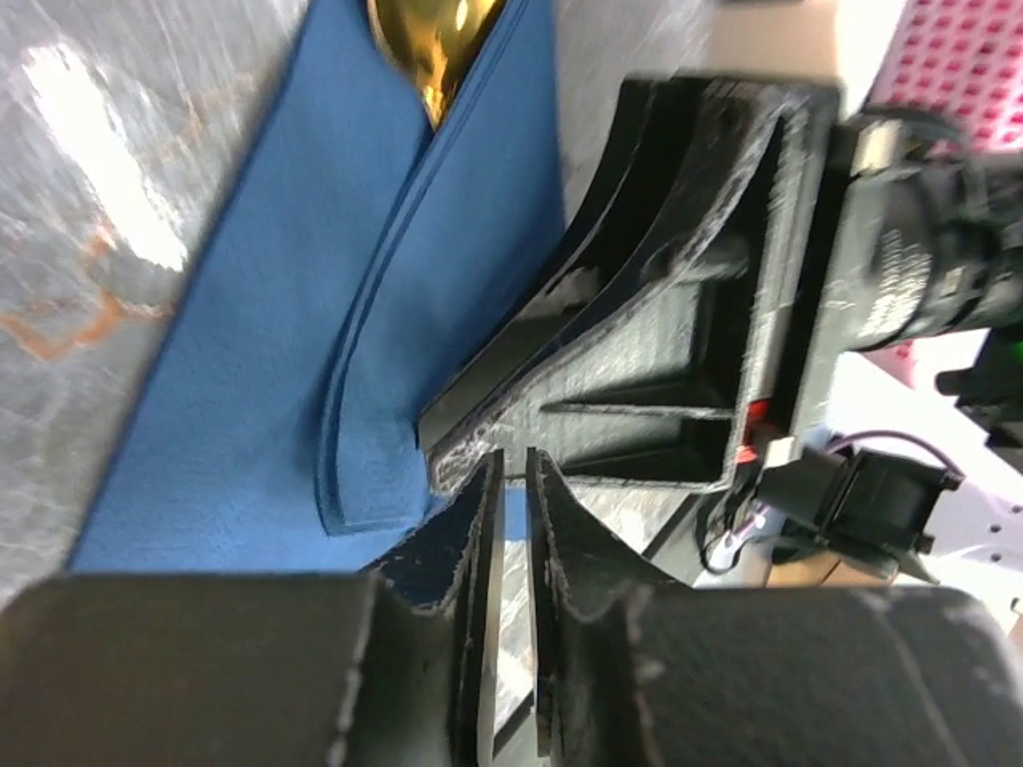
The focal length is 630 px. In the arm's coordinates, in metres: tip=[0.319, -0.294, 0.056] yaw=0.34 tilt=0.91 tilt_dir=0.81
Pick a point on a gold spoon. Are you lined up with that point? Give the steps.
Gold spoon: at (432, 39)
Spot straight below the gripper: (470, 441)
Offset right in the picture ~ 0.017 m, ignoring height (the point only appears left of the landing spot because of the viewpoint)
Offset up in the picture ~ 0.090 m
Picture right, in the arm's axes = (cos(yaw), sin(yaw)) = (cos(0.34), sin(0.34)) = (0.943, 0.333)
Picture up, in the arm's axes = (-sin(yaw), cos(yaw)) = (-0.333, 0.943)
Move = offset right * picture right + offset up * picture up = 0.017 * (0.943, 0.333) + 0.090 * (-0.333, 0.943) = (-0.014, 0.091) m
Goal = tip + move = (0.319, -0.294) + (-0.014, 0.091) = (0.305, -0.203) m
Distance to move = sqrt((-0.014)**2 + 0.091**2) = 0.092 m
Lined up (within 0.02 m)? 0.092 >= 0.02, so no
